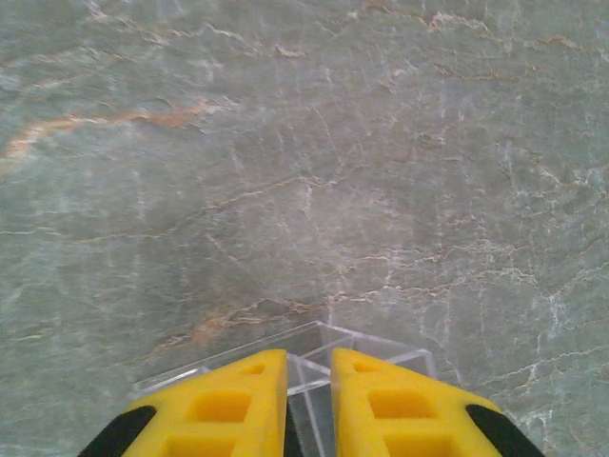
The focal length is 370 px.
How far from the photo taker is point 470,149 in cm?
21.5

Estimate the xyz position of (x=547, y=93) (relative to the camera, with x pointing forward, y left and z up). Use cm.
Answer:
(23.0, -14.9, 8.2)

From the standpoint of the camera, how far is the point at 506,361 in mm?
222

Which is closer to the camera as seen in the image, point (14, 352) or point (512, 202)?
point (14, 352)

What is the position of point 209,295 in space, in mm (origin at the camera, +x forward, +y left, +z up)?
(177, 47, -33)

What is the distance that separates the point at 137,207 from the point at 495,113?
8.04 inches

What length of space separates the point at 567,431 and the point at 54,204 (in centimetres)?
31.7

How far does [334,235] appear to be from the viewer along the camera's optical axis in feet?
0.635

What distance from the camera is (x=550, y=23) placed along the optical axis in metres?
0.231

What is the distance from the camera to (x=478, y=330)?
0.710ft

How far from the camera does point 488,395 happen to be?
0.219 metres

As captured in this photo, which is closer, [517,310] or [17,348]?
[17,348]

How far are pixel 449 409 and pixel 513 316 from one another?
191 millimetres

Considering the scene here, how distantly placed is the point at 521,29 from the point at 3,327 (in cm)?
31.3

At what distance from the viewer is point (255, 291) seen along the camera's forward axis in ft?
0.599

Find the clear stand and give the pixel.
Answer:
(386, 350)

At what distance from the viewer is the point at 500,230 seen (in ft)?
0.724
